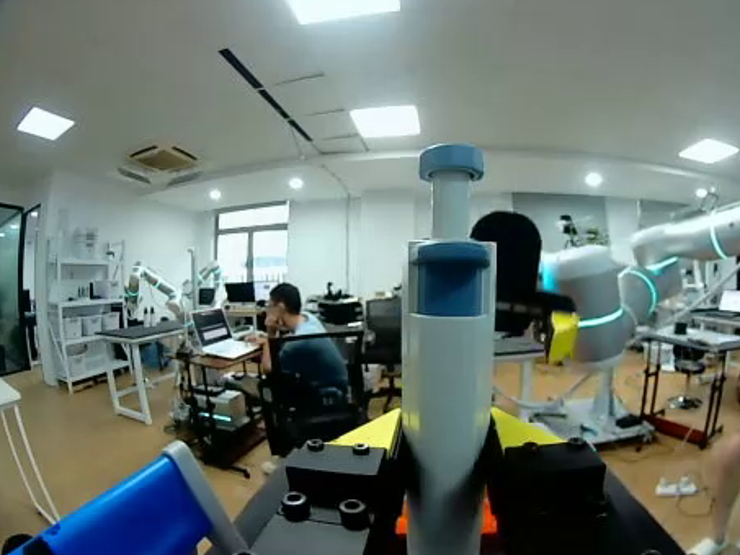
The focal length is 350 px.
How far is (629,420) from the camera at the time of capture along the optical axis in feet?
5.673

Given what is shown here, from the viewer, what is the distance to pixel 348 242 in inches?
218.72

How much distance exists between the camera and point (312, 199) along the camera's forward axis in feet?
18.774

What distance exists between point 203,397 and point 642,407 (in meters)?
3.359

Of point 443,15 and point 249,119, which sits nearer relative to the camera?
point 443,15

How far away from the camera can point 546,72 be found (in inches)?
77.48

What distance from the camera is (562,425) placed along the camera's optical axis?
6.386 ft

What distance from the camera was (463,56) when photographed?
195.1 centimetres

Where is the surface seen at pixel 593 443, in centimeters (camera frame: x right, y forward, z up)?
(134.0, 164.9, -105.8)

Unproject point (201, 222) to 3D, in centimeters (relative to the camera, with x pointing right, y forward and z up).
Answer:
(-327.7, 606.2, 102.6)

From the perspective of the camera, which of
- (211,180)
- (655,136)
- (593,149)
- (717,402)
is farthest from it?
(211,180)

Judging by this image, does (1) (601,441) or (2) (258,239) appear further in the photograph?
(2) (258,239)

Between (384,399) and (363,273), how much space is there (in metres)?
2.508

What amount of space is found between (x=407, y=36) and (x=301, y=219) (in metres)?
4.250

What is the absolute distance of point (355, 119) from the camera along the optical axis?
9.656 ft

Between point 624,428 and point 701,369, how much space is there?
1.046 metres

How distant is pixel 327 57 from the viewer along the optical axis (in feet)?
6.608

